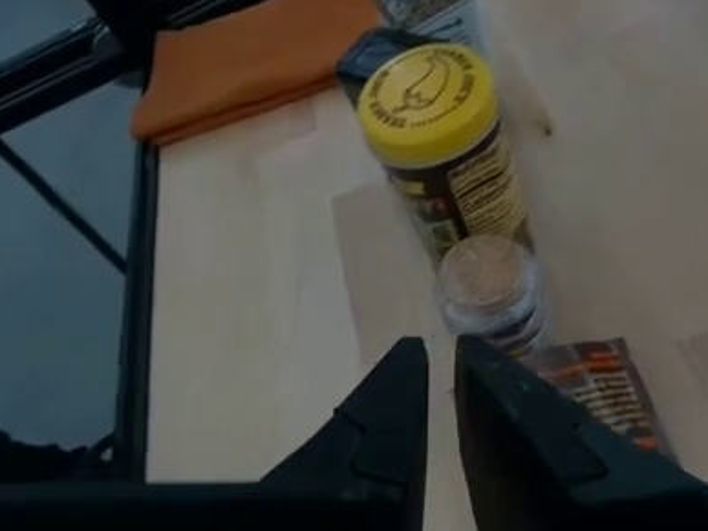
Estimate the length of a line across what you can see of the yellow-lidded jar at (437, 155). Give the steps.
True size ~ 4.2 cm
Endpoints: (387, 168), (504, 139)
Size in the image = sqrt((504 - 387)**2 + (168 - 139)**2) = 121 px
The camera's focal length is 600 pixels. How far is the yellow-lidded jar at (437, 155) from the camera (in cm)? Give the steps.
Depth = focal length * true size / size in the image = 600 * 4.2 / 121 = 20.8 cm
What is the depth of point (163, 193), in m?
0.40
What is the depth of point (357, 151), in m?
0.36
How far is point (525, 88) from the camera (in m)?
0.34
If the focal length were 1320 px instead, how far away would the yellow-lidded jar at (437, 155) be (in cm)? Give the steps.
Depth = focal length * true size / size in the image = 1320 * 4.2 / 121 = 45.8 cm
